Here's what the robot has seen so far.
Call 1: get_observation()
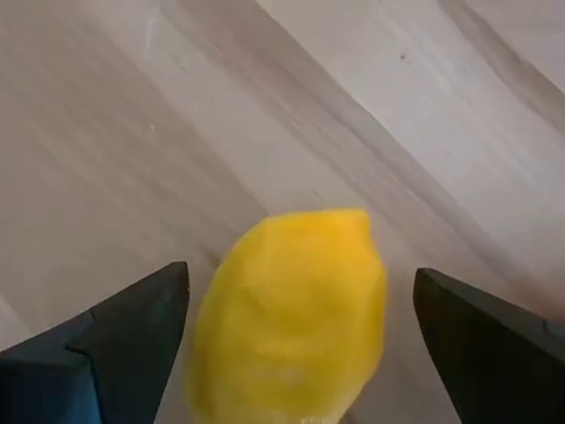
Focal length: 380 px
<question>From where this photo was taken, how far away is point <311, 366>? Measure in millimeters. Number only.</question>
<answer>81</answer>
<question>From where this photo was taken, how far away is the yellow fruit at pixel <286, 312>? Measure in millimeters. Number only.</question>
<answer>83</answer>
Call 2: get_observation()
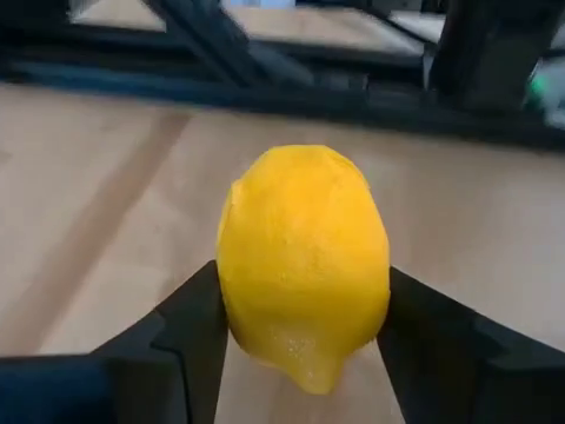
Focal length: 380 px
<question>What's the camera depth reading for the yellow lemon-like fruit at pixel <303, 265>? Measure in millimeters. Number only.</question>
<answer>80</answer>
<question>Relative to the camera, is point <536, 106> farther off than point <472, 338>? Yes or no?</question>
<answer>yes</answer>
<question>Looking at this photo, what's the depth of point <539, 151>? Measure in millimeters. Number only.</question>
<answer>213</answer>
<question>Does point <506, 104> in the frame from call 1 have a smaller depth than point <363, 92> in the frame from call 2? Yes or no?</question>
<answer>yes</answer>
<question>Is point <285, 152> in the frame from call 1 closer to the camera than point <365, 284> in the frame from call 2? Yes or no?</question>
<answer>no</answer>
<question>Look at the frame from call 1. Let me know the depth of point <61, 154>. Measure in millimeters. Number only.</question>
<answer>133</answer>
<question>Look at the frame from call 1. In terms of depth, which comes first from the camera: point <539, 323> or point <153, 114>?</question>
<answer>point <539, 323></answer>
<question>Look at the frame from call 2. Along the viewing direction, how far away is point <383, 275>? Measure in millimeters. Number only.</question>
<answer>88</answer>
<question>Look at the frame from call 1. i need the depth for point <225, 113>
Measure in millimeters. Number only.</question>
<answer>128</answer>
